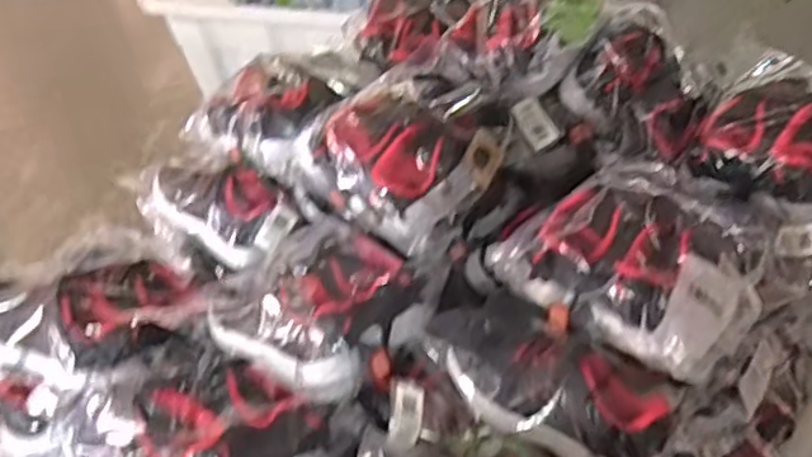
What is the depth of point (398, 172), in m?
0.689
